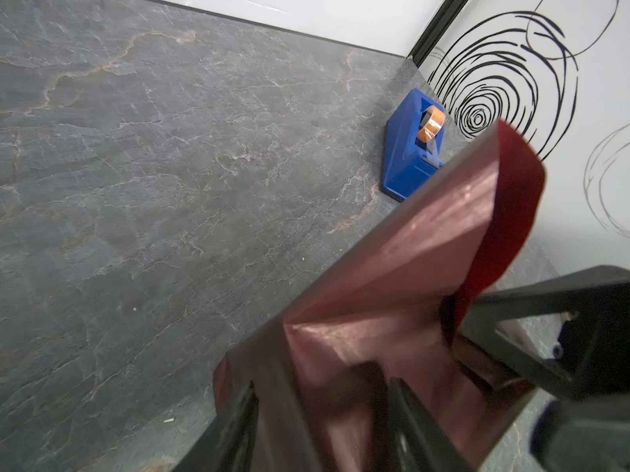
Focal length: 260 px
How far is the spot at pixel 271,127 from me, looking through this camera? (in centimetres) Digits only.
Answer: 32.2
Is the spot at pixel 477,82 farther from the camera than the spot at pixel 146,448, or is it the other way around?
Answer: spot at pixel 477,82
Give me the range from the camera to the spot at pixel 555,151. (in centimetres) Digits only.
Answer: 48.8
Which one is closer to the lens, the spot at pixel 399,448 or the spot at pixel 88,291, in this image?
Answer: spot at pixel 399,448
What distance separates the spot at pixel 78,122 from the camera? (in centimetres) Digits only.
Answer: 22.9
